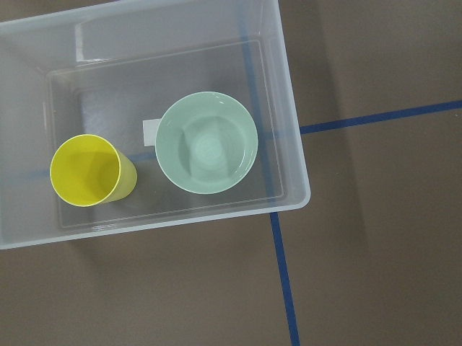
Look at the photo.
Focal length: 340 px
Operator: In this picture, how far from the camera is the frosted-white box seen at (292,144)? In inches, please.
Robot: The estimated depth of the frosted-white box seen at (292,144) from the camera is 13.5in.
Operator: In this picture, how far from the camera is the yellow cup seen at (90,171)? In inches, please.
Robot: The estimated depth of the yellow cup seen at (90,171) from the camera is 16.5in.
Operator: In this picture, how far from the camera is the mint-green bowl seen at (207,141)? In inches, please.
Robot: The estimated depth of the mint-green bowl seen at (207,141) from the camera is 17.0in.
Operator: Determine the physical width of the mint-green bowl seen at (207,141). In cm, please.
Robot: The mint-green bowl seen at (207,141) measures 12.1cm across.
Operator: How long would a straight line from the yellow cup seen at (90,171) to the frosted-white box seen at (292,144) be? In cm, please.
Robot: The frosted-white box seen at (292,144) lies at a distance from the yellow cup seen at (90,171) of about 25.2cm.
